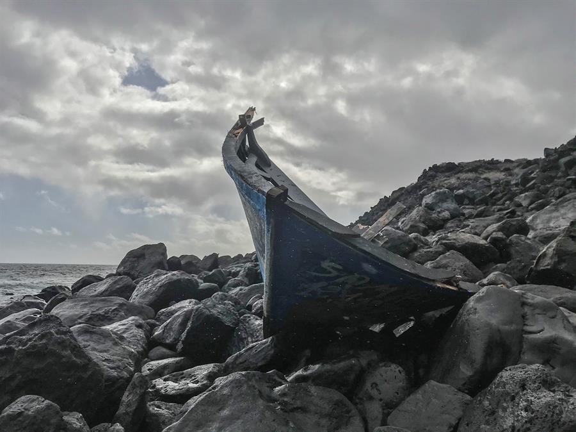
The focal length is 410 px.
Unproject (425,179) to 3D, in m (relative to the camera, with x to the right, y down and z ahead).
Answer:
(8.78, -2.30, 26.14)

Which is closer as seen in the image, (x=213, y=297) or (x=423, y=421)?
(x=423, y=421)

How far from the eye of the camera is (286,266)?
3834mm

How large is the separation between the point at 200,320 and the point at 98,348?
1.27 m

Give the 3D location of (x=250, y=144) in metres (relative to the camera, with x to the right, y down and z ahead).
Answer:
(-0.91, -1.73, 9.95)

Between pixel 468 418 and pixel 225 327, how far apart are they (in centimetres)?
310

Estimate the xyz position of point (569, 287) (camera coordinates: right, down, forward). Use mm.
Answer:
(3194, 810, 4664)

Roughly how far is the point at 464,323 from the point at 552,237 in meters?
4.77

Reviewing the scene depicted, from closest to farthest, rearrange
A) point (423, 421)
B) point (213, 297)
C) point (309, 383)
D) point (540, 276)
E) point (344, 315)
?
1. point (423, 421)
2. point (309, 383)
3. point (344, 315)
4. point (540, 276)
5. point (213, 297)

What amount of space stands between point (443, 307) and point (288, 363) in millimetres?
1652

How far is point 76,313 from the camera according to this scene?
6.07 meters

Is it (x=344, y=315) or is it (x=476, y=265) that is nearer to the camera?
(x=344, y=315)

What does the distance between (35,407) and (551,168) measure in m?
15.4

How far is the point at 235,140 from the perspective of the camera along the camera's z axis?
7832mm

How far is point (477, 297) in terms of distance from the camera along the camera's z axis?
3.55 metres

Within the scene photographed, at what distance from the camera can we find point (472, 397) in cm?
294

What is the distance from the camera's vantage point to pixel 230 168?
238 inches

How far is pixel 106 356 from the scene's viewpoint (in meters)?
3.78

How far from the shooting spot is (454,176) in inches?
972

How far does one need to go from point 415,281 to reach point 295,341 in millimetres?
1358

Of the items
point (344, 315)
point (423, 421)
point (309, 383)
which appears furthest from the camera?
point (344, 315)

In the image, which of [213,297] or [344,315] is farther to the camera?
[213,297]

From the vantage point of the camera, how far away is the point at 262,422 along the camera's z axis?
2.67 m
